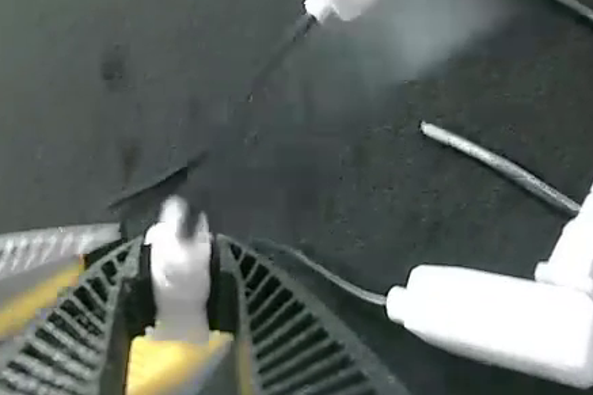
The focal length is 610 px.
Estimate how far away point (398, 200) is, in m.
0.224
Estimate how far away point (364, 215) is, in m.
0.229
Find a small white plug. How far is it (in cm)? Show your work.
Pixel: (181, 293)
Endpoints: (150, 267), (209, 270)
Apparent span = √((209 − 150)² + (270 − 267)²) = 59 px
Real span ≈ 1.2 cm
Distance = focal length × real span / apparent span = 610 × 1.2 / 59 = 12.4 cm
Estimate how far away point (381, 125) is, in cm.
24.1
